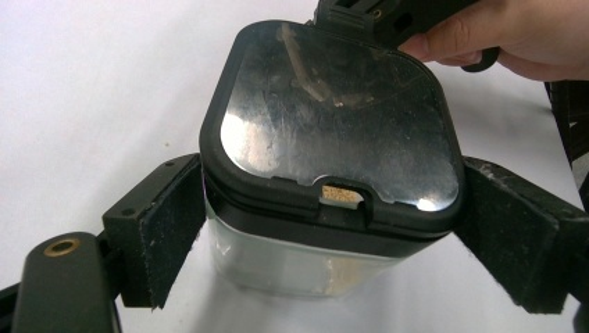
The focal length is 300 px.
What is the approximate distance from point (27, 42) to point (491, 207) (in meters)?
0.266

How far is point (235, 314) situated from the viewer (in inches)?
5.20

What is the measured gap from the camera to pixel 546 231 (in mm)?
65

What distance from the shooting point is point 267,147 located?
0.242 ft

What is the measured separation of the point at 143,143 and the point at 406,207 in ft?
0.492

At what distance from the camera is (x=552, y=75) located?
180 mm

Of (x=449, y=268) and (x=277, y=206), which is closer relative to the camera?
(x=277, y=206)

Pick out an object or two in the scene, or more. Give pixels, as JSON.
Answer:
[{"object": "clear container", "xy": [292, 265]}]

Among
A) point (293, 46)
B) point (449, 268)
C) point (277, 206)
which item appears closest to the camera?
point (277, 206)

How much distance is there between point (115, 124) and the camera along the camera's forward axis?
0.173 m

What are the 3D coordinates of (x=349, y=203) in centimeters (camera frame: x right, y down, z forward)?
(1.3, 0.9, 7.4)

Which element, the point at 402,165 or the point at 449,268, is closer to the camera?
the point at 402,165

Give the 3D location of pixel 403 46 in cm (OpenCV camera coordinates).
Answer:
(5.6, -6.2, 15.4)

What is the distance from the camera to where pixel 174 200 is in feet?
0.257

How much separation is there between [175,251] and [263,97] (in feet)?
0.157

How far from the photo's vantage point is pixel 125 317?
4.85 inches

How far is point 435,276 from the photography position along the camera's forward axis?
161mm

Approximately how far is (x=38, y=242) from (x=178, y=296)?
6.6 centimetres
